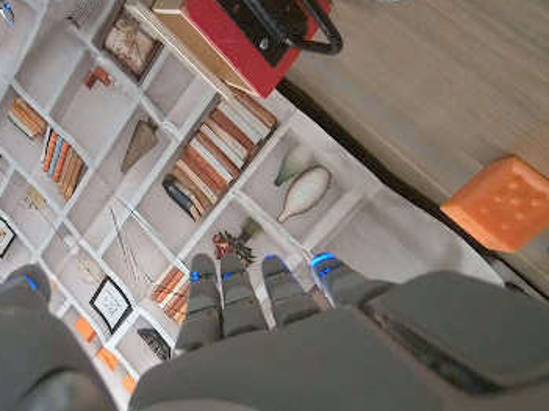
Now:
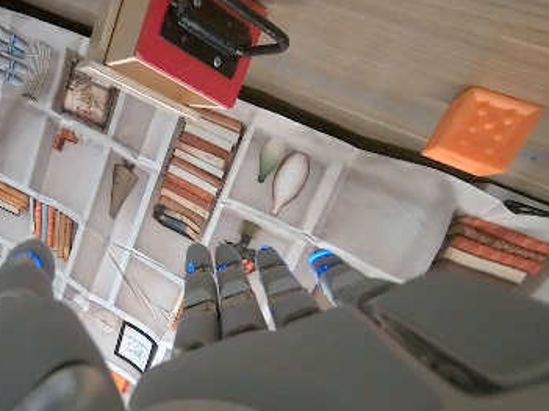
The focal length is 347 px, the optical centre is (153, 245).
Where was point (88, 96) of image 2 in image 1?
[131, 40]
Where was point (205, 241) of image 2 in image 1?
[206, 227]
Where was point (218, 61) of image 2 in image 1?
[265, 44]
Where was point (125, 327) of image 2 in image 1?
[106, 281]
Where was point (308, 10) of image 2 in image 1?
[374, 19]
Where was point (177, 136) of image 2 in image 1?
[208, 112]
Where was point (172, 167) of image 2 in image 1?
[194, 142]
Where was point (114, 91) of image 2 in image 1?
[159, 44]
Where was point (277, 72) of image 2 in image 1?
[325, 77]
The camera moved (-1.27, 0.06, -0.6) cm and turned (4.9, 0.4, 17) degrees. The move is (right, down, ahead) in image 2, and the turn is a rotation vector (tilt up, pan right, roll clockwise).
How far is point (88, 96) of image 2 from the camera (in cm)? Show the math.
In image 1: (131, 40)
Lens distortion: small, but non-square pixels can throw off triangulation
Estimated depth ≈ 85.3 cm
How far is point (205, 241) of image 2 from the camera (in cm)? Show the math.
In image 1: (206, 227)
Lens distortion: small
Without the rotation = (206, 227) rotated by (-4.9, -0.4, -17) degrees = (200, 242)
Shift in x = 200 − 205 = -5 px, too small to triangulate
Estimated depth ≈ 78.0 cm
